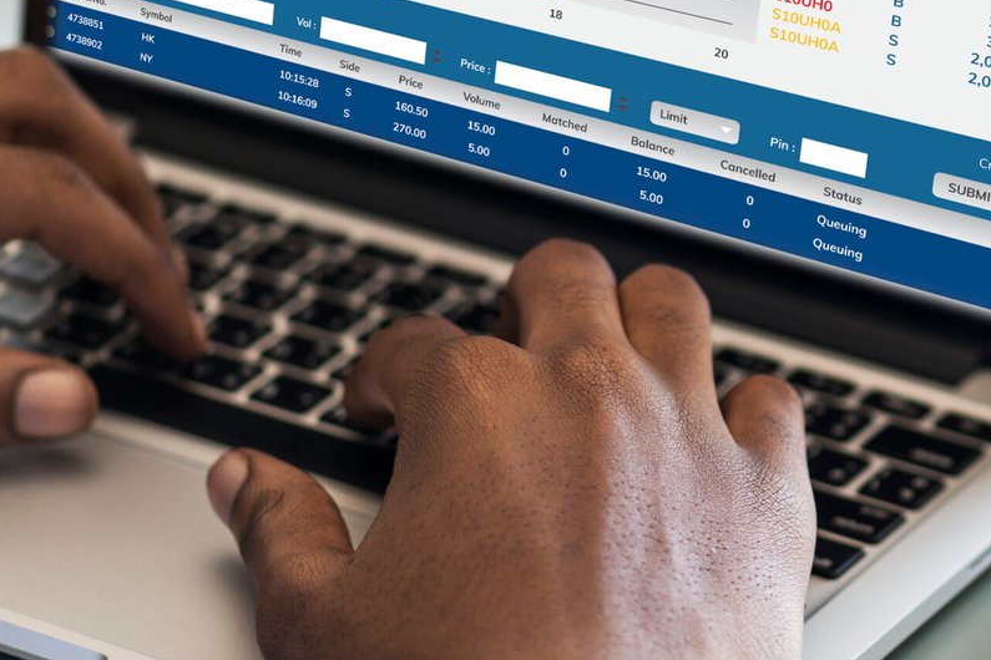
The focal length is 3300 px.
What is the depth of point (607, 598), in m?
0.705
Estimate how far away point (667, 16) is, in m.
0.879
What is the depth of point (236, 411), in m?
0.858
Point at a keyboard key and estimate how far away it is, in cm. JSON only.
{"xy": [244, 425], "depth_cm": 85.2}
